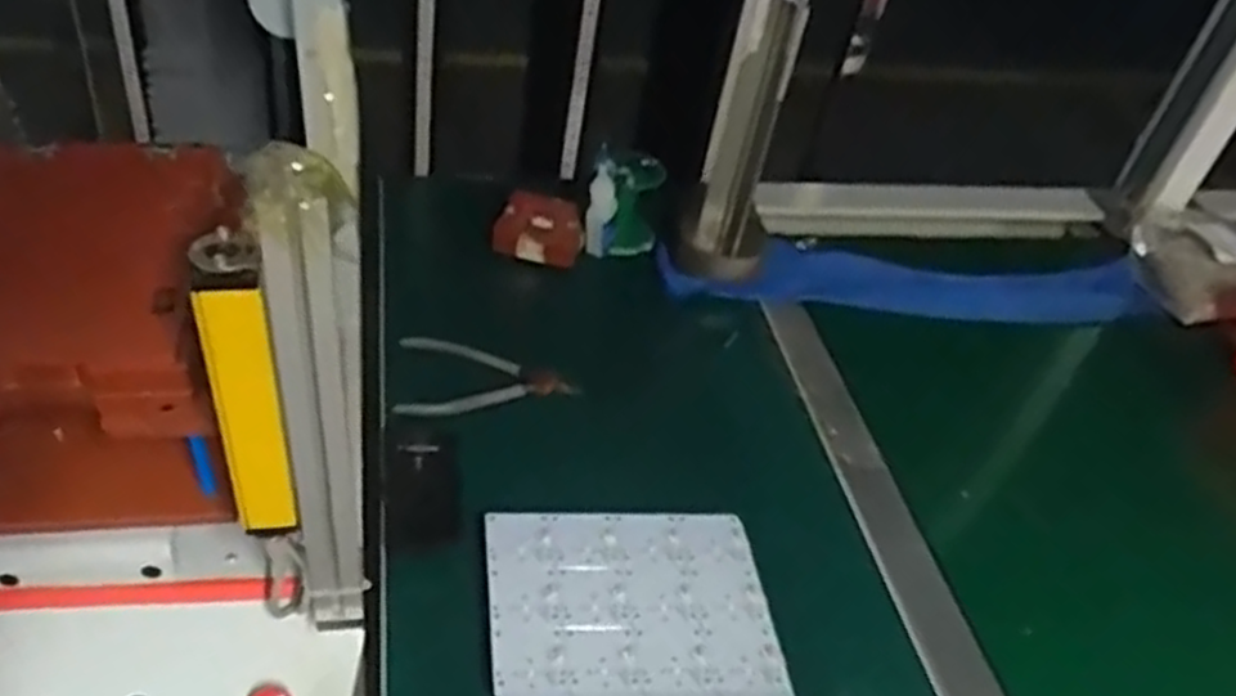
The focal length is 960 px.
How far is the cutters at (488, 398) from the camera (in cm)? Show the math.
Edges: (392, 412), (579, 389)
Real size ≈ 15.4 cm
Apparent size = √((579 − 392)² + (412 − 389)²) = 188 px
Distance = focal length × real size / apparent size = 960 × 15.4 / 188 = 78.6 cm
